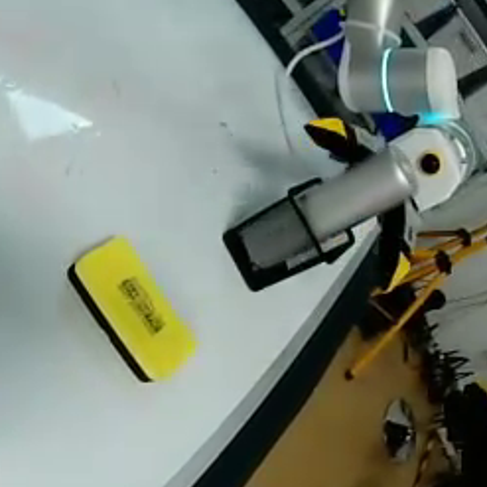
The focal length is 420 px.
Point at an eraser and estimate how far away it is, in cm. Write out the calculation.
Pixel: (135, 310)
Endpoints: (91, 249), (175, 371)
Size in the image = √((175 − 91)² + (371 − 249)²) = 148 px
Physical size ≈ 11.1 cm
Distance from the camera = focal length × physical size / size in the image = 420 × 11.1 / 148 = 31.5 cm
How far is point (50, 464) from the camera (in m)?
0.22
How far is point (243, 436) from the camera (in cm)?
33.5
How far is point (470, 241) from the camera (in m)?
1.88
